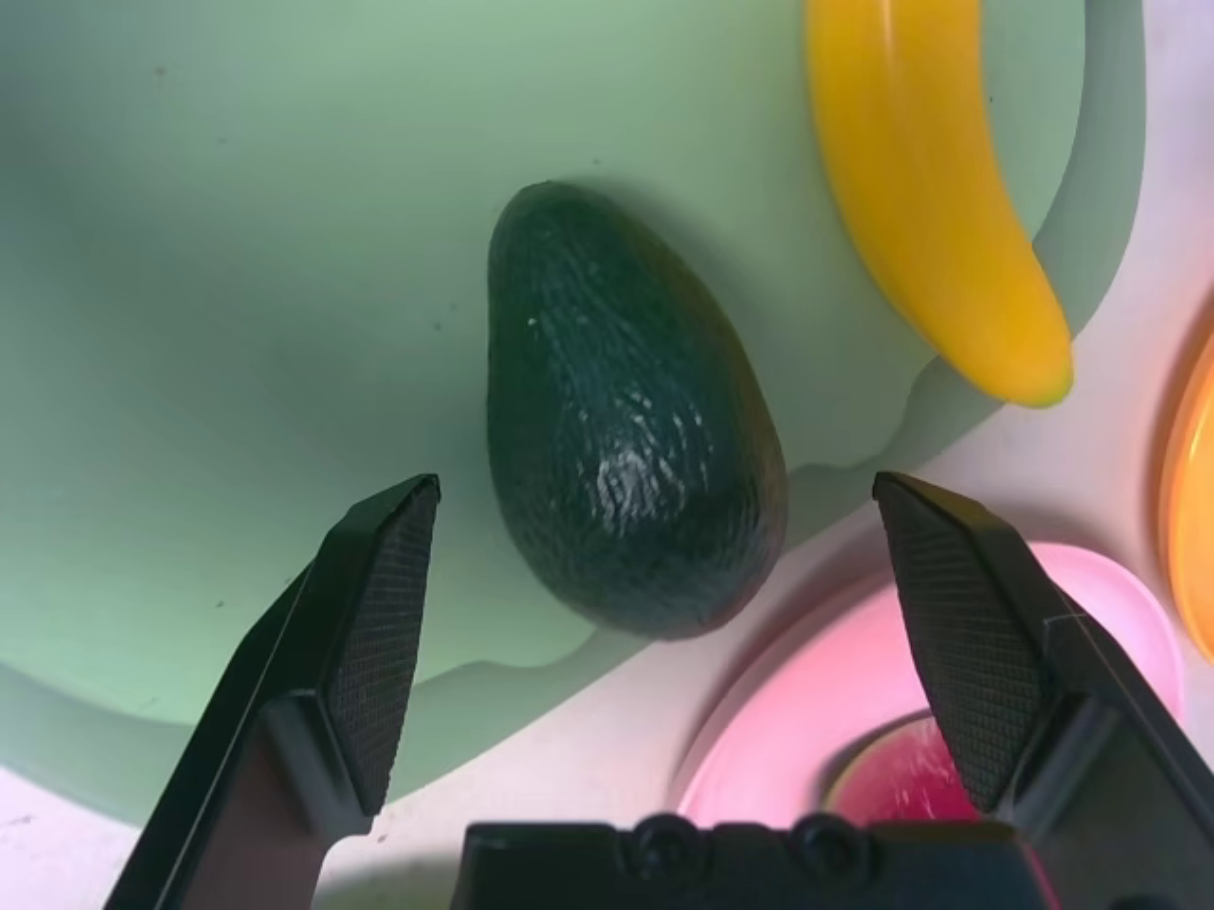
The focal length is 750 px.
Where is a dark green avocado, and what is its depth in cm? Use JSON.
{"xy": [638, 459], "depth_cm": 13.7}
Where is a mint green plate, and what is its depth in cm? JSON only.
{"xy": [255, 194], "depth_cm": 14.1}
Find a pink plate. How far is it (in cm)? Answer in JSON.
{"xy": [807, 700], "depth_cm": 21.2}
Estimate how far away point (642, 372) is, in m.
0.138
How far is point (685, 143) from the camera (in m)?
0.169
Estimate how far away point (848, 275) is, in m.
0.193
